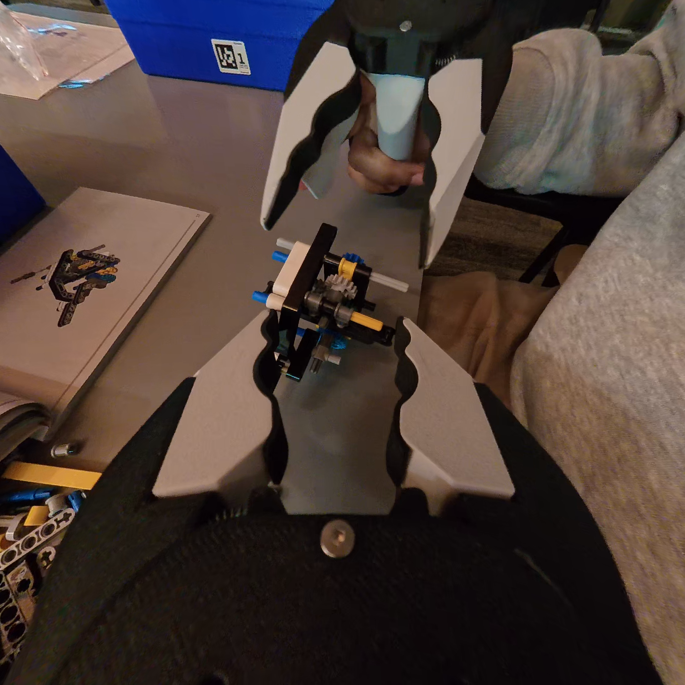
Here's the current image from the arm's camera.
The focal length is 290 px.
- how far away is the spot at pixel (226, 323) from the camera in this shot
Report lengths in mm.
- 202 millimeters
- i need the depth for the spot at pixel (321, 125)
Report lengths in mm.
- 152 millimeters
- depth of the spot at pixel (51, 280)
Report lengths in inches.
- 8.3 inches
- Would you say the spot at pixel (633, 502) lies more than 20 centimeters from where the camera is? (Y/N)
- N
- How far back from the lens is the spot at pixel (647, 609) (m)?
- 0.109 meters
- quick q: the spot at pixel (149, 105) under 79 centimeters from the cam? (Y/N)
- Y
